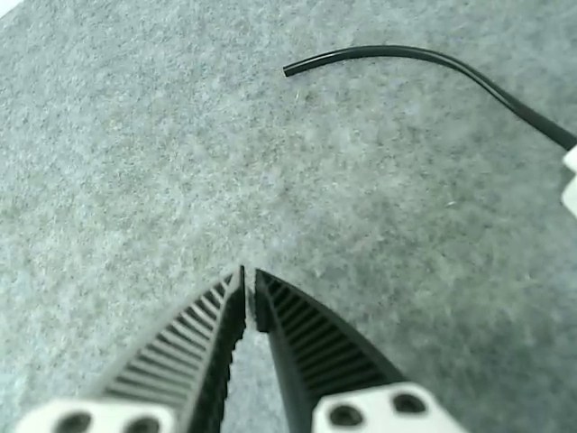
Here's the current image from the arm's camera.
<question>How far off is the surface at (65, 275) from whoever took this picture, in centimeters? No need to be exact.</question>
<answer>roughly 19 centimeters</answer>
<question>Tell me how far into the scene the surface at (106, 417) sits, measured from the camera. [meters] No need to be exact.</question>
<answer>roughly 0.07 meters</answer>
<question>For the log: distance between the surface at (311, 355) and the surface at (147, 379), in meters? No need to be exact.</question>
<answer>roughly 0.03 meters</answer>
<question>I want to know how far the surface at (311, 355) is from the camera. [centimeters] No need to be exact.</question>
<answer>roughly 9 centimeters</answer>
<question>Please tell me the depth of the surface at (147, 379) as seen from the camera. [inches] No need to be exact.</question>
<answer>roughly 3 inches</answer>
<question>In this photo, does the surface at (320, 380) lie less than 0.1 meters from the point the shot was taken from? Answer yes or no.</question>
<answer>yes</answer>
